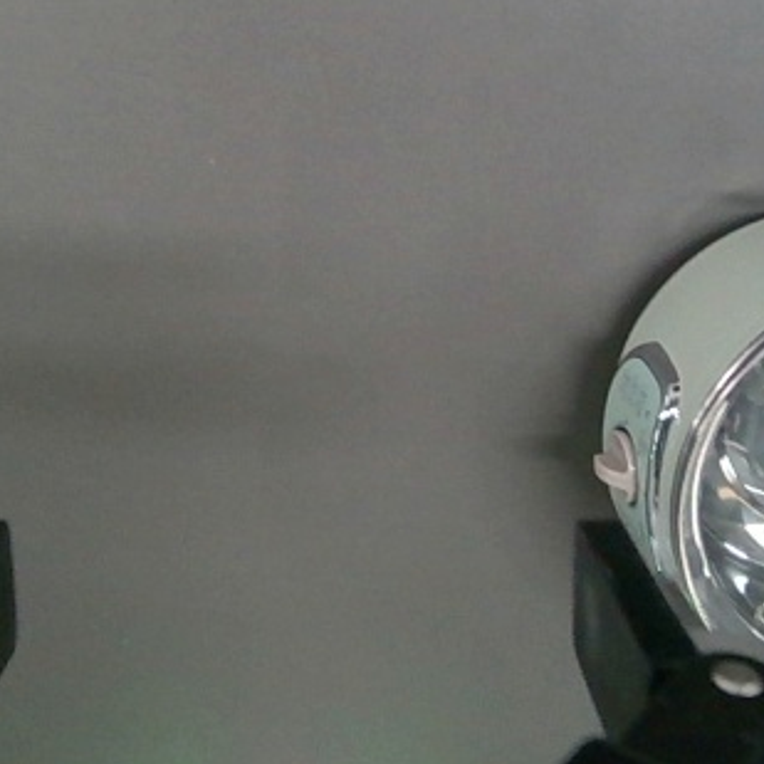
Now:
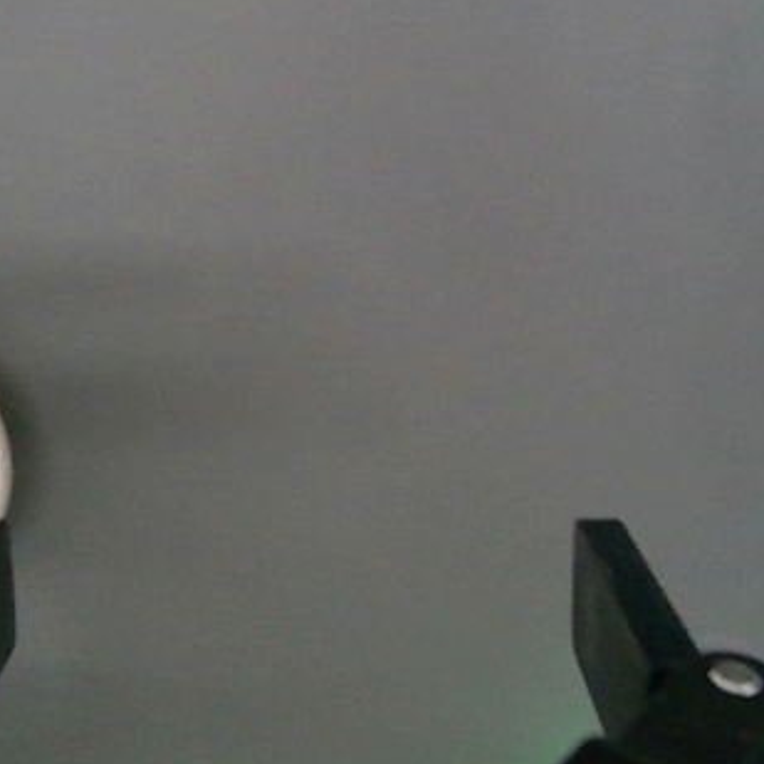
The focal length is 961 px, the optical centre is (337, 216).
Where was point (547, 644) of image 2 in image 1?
[117, 683]
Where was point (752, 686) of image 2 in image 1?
on the gripper
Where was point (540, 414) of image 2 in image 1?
[119, 459]
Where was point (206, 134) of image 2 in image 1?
out of view
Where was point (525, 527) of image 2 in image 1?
[100, 567]
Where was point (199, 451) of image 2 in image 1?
out of view
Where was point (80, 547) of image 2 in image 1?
out of view
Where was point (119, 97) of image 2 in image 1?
out of view
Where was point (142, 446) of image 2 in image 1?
out of view
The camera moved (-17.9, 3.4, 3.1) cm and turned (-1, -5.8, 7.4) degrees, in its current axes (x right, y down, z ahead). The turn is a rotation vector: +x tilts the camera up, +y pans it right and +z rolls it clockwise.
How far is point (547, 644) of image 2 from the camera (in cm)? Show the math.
In image 1: (117, 683)
Lens distortion: small
With the camera's turn undone = (117, 683) rotated by (1, 5.8, -7.4) degrees = (278, 673)
Shift in x = 278 - 547 = -269 px
Pixels from centre = 278 - 337 = -59 px
Depth = (focal length × move right - pixels from centre × move ahead) / shift = (961 × (-17.9) - (-59) × 3.1) / (-269) = (-17201.9 - (-182.9)) / (-269) = -17019 / (-269) = 63.3 cm
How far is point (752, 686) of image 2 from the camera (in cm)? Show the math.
In image 1: it moves with the camera, so can't triangulate
Estimated depth ≈ 10.1 cm
